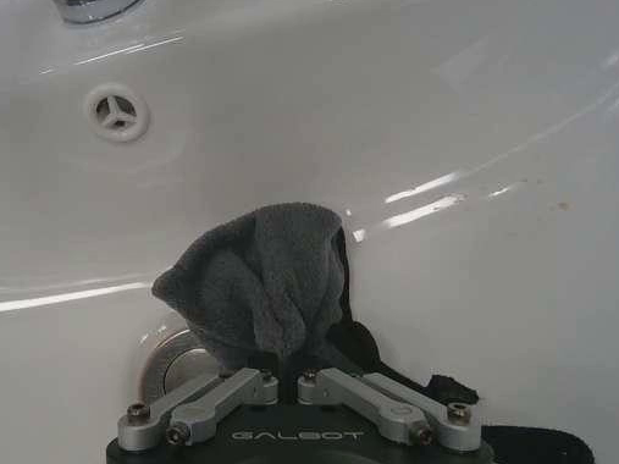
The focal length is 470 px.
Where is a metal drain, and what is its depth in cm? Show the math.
Location: (119, 115)
Edges: (96, 133), (135, 94)
Span in the image = sqrt((135 - 96)**2 + (133 - 94)**2) = 55 px
Real span ~ 2.6 cm
Depth = focal length * real span / span in the image = 470 * 2.6 / 55 = 22.2 cm
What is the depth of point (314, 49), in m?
0.198
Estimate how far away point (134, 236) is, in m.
0.250
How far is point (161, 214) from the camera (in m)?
0.244
